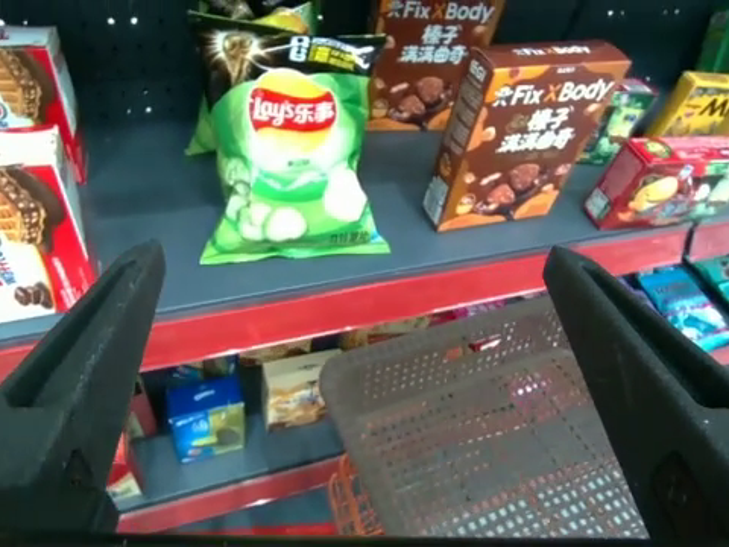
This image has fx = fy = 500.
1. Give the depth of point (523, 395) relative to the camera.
580 millimetres
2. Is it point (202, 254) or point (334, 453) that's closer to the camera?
point (202, 254)
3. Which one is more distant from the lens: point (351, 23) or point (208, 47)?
point (351, 23)
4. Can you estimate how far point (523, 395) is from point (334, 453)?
361 millimetres
